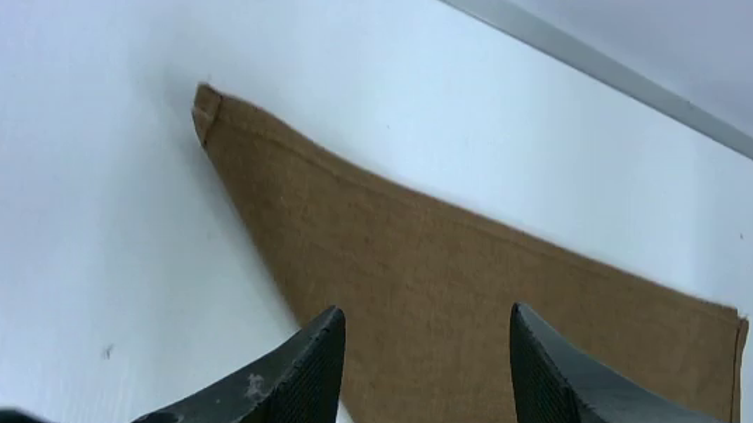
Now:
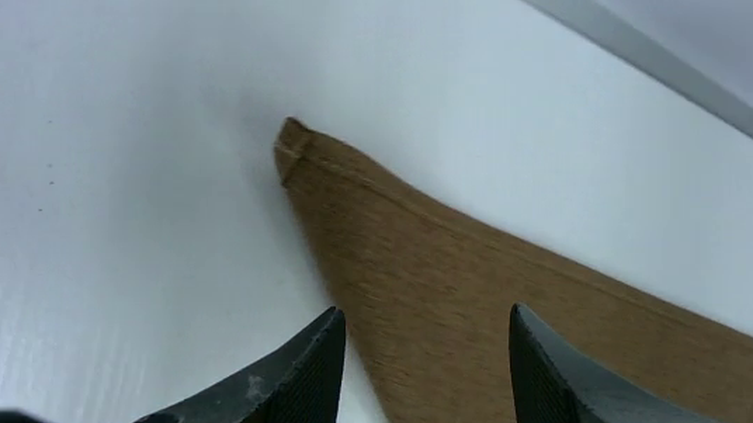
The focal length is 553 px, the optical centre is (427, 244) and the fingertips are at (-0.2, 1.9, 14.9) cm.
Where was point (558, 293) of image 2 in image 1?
[475, 247]
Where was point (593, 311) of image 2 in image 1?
[512, 264]
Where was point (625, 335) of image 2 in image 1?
[546, 286]
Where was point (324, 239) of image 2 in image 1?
[242, 191]
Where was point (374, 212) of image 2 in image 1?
[285, 166]
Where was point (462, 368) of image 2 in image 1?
[386, 312]
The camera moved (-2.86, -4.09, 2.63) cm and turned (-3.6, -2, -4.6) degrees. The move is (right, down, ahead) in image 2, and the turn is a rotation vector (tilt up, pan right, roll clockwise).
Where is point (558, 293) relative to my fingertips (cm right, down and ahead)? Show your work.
Same point in image 1: (475, 247)
Lens distortion: small
Corrected for the turn = (475, 247) rotated by (3.6, 2, 4.6) degrees = (496, 217)
Parallax in y = 217 - 293 = -76 px
Pixels from centre = 217 - 244 = -27 px
Depth = (focal length · move down - pixels from centre · move ahead) / parallax = (553 · (-4.09) - (-27) · 2.63) / (-76) = (-2261.77 - (-71.01)) / (-76) = -2190.76 / (-76) = 28.8 cm
Right of the camera = (x - centre x) · depth / focal length = (558 - 427) · 28.8 / 553 = 6.8 cm
Down from the camera = (y - centre y) · depth / focal length = (293 - 244) · 28.8 / 553 = 2.6 cm
Offset = (right, down, depth) - fingertips = (6.8, 2.6, 28.8) - (-0.2, 1.9, 14.9) = (7.0, 0.7, 13.9) cm
Between the fingers? no
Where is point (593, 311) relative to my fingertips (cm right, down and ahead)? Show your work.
Same point in image 1: (512, 264)
Lens distortion: small
Corrected for the turn = (512, 264) rotated by (3.6, 2, 4.6) degrees = (531, 237)
Parallax in y = 237 - 311 = -74 px
Pixels from centre = 237 - 244 = -7 px
Depth = (focal length · move down - pixels from centre · move ahead) / parallax = (553 · (-4.09) - (-7) · 2.63) / (-74) = (-2261.77 - (-18.41)) / (-74) = -2243.36 / (-74) = 30.3 cm
Right of the camera = (x - centre x) · depth / focal length = (593 - 427) · 30.3 / 553 = 9.1 cm
Down from the camera = (y - centre y) · depth / focal length = (311 - 244) · 30.3 / 553 = 3.7 cm
Offset = (right, down, depth) - fingertips = (9.1, 3.7, 30.3) - (-0.2, 1.9, 14.9) = (9.3, 1.8, 15.4) cm
Between the fingers? no
